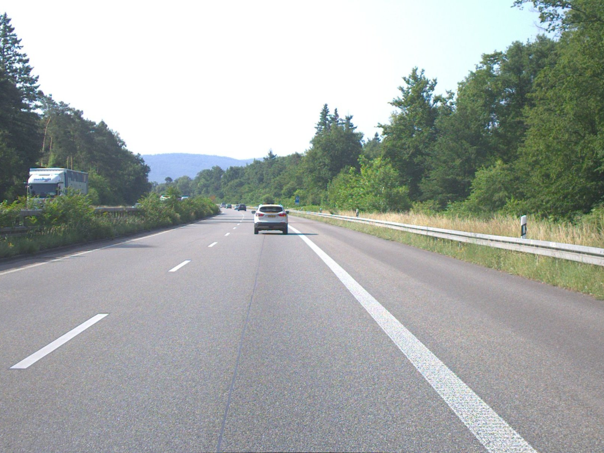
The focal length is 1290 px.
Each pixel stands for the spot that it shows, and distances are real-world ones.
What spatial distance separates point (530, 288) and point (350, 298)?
4225mm

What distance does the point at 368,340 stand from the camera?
46.9 feet

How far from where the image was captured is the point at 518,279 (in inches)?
1010

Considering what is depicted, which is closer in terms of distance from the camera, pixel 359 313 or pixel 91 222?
pixel 359 313

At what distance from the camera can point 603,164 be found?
6944cm

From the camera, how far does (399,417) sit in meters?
9.20

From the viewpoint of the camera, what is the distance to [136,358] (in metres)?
12.4

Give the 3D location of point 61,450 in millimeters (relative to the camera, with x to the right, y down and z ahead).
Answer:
(-1478, 1369, 7932)

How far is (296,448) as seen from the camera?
7.95 metres

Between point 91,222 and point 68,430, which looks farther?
point 91,222

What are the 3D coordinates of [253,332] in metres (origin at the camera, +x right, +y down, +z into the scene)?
(-0.56, 1.22, 15.00)

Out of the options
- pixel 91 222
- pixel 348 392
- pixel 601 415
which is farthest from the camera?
pixel 91 222

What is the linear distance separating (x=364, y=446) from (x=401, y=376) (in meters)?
3.32

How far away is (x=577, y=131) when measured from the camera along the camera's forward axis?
73747mm

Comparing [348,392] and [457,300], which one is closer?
[348,392]

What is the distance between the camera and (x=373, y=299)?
20040mm

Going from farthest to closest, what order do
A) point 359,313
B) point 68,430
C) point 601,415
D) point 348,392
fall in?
point 359,313 > point 348,392 > point 601,415 > point 68,430

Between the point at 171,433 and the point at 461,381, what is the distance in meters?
3.40

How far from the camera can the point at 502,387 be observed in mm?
10607

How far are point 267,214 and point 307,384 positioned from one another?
56.3 metres

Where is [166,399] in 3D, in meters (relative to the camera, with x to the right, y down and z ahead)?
(-1.03, 1.32, 9.88)

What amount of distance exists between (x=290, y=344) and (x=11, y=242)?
2008 cm

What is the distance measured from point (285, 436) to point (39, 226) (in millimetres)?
32715
